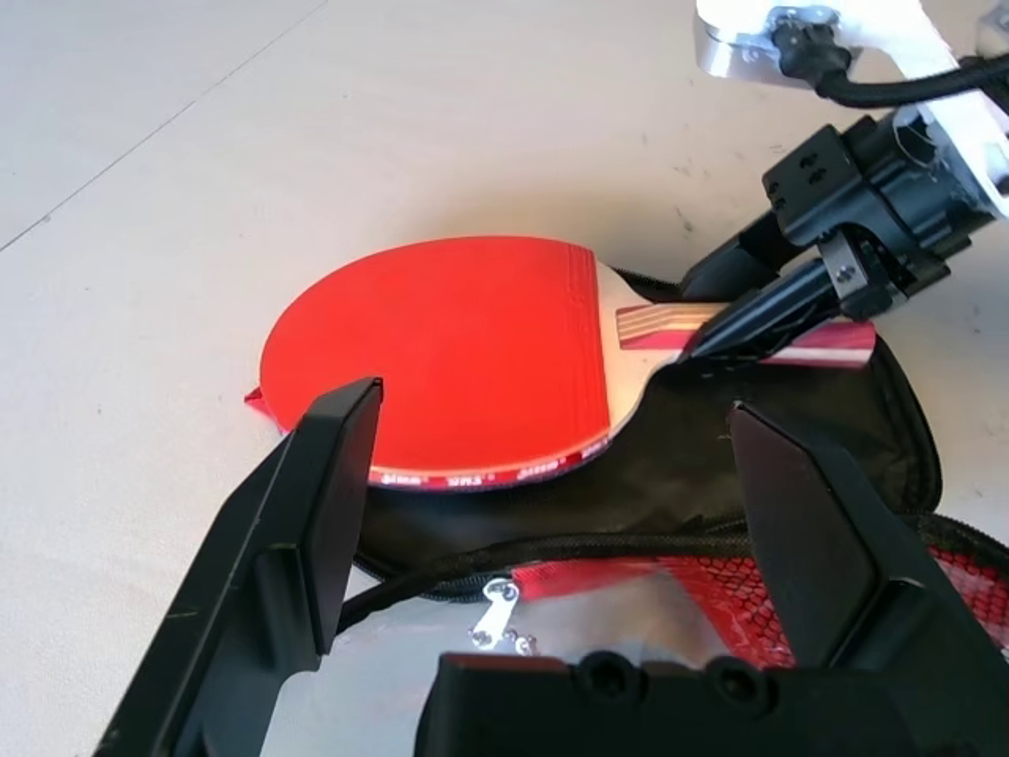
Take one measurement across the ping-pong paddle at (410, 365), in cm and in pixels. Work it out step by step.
True size: about 17.9 cm
Edge pixels: (261, 375), (681, 349)
Apparent size = sqrt((681 - 261)^2 + (375 - 349)^2) = 421 px
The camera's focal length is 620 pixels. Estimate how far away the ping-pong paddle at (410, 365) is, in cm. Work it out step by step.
Depth = focal length * true size / apparent size = 620 * 17.9 / 421 = 26.4 cm
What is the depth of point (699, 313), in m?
0.270
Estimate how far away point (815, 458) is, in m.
0.098
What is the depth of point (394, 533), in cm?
25.0
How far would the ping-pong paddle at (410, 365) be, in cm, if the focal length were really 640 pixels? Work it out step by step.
Depth = focal length * true size / apparent size = 640 * 17.9 / 421 = 27.2 cm
